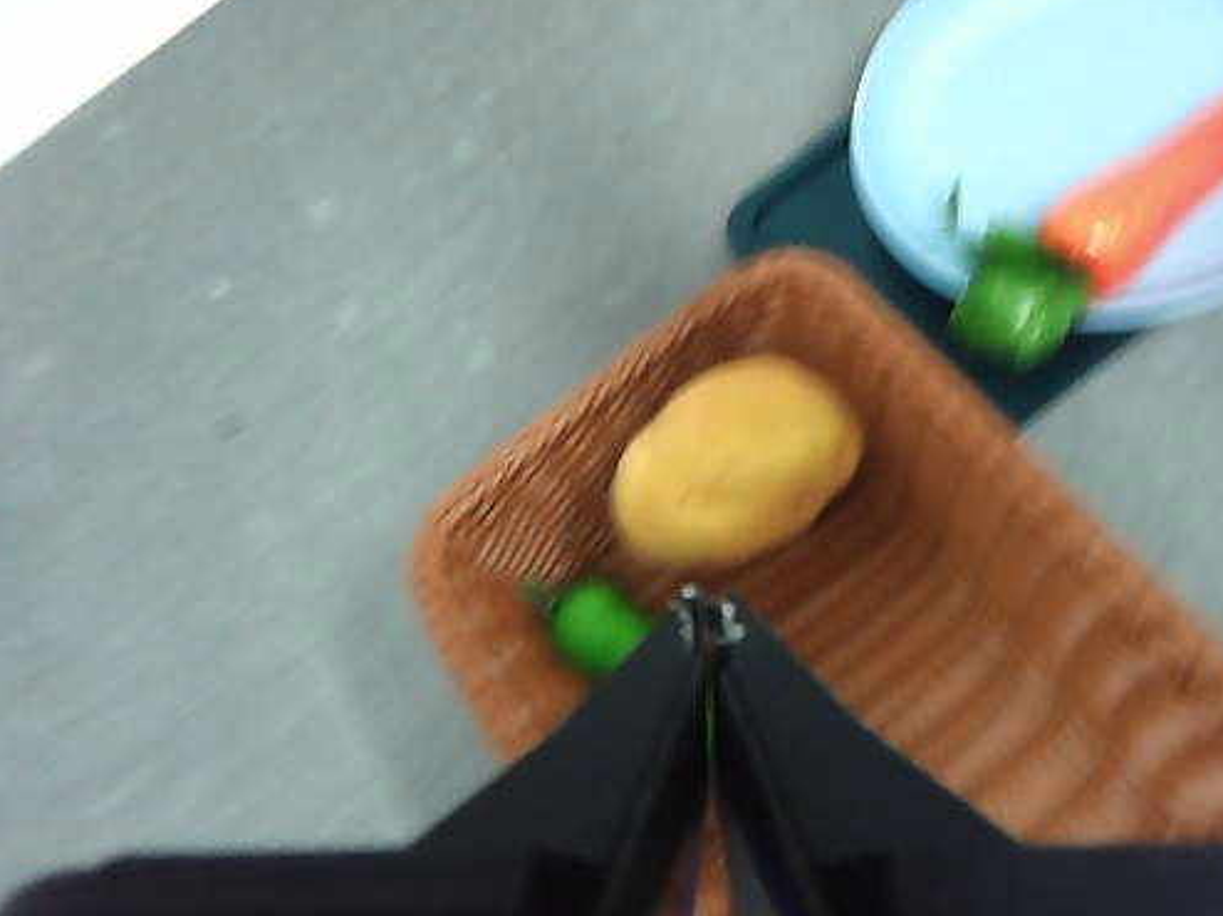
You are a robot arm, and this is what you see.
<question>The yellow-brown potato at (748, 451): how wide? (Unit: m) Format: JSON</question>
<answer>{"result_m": 0.089}</answer>
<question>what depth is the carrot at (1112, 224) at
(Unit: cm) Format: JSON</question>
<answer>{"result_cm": 41.9}</answer>
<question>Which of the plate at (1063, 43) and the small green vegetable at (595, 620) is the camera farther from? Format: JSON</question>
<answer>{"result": "plate"}</answer>
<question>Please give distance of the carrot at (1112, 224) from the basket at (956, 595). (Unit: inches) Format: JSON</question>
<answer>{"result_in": 5.9}</answer>
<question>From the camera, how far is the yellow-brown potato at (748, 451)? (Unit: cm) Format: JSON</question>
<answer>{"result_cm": 38.7}</answer>
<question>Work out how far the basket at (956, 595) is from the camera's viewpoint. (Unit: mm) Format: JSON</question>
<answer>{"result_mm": 407}</answer>
